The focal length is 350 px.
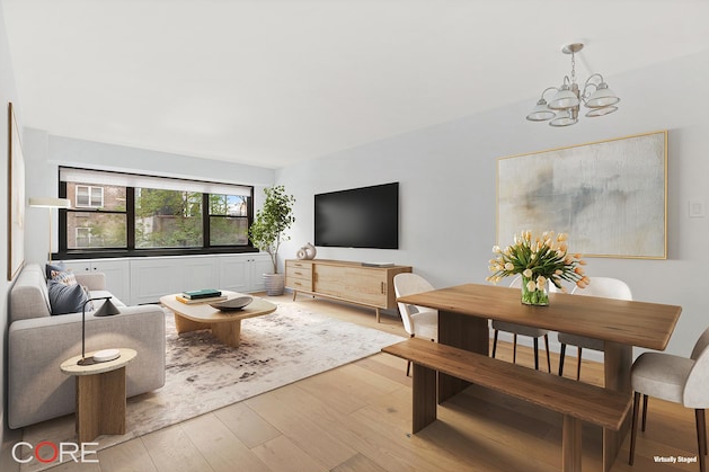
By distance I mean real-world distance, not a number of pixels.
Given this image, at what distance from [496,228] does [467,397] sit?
1.86 m

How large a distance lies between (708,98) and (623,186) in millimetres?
778

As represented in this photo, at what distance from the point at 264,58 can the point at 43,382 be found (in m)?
2.55

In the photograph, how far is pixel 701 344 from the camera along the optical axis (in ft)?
6.05

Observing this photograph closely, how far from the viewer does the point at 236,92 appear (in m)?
3.29

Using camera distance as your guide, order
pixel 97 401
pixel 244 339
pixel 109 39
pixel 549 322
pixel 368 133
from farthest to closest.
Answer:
pixel 368 133, pixel 244 339, pixel 109 39, pixel 97 401, pixel 549 322

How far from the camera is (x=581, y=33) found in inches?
91.0

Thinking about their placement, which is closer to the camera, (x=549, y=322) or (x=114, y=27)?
(x=549, y=322)

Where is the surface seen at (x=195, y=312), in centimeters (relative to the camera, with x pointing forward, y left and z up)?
(328, 150, -72)

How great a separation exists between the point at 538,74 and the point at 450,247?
194 cm

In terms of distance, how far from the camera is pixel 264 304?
3.60 metres

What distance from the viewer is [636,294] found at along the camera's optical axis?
286 centimetres

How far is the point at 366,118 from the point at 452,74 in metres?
1.31

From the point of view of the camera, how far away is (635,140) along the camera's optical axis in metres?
2.83

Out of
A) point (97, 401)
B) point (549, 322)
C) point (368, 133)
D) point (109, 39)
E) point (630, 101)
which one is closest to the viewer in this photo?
point (549, 322)

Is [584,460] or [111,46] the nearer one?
[584,460]

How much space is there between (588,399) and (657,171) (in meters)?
2.21

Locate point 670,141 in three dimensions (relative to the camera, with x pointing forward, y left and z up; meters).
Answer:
(2.70, -2.45, 0.74)

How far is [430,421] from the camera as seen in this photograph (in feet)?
6.82

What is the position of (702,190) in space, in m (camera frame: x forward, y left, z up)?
(2.57, -2.58, 0.33)

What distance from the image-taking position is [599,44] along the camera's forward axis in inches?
96.7

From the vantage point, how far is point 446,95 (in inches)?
132
